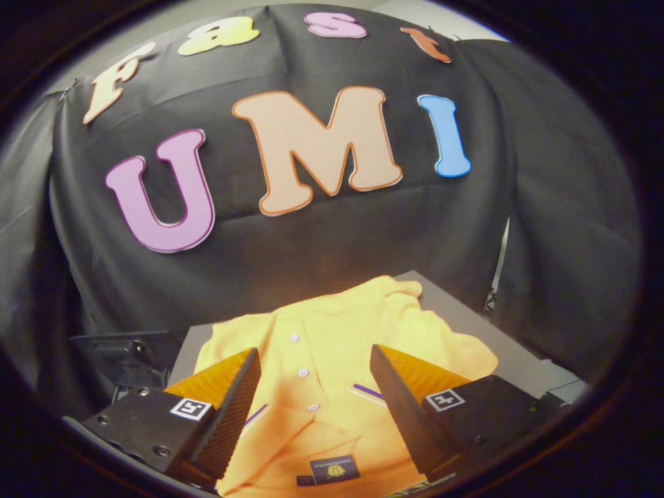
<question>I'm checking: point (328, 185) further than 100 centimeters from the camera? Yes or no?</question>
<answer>No.</answer>
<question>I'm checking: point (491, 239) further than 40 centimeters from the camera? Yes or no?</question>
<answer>Yes.</answer>
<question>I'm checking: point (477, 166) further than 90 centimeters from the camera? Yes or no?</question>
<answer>No.</answer>
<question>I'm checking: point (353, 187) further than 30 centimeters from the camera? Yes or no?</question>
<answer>Yes.</answer>
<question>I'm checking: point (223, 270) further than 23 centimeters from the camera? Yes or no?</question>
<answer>Yes.</answer>
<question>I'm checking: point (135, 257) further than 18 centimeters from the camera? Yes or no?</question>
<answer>Yes.</answer>
